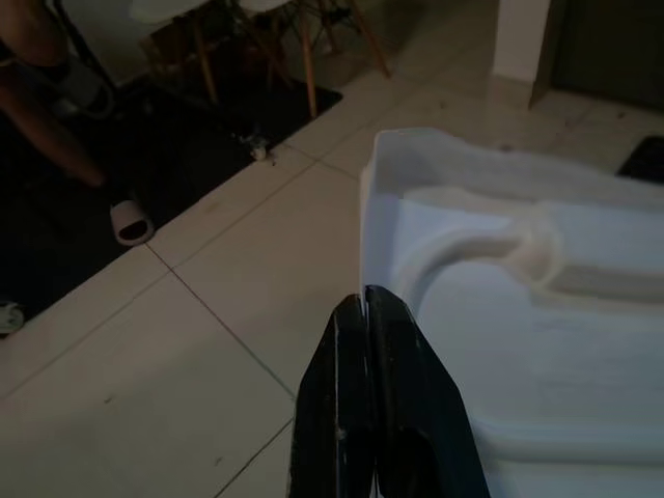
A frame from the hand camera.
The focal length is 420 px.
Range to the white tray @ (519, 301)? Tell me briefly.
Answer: 130 millimeters or so.
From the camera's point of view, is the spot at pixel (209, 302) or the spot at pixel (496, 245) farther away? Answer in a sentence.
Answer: The spot at pixel (209, 302) lies farther out.
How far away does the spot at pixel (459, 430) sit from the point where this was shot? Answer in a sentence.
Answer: Its depth is about 63 millimeters.
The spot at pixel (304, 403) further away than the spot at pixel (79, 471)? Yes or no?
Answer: No
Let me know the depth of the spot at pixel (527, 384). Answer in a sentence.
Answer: I'd say 114 millimeters.
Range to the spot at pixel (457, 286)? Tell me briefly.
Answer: Looks like 132 millimeters.
